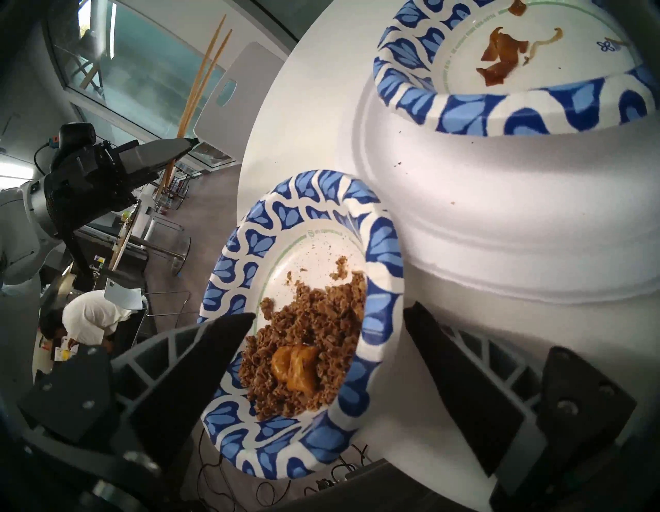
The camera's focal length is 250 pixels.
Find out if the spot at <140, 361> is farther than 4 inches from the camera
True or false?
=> false
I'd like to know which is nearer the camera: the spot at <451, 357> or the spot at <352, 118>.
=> The closer one is the spot at <451, 357>.
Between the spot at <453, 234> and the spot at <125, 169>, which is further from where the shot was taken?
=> Farther: the spot at <125, 169>
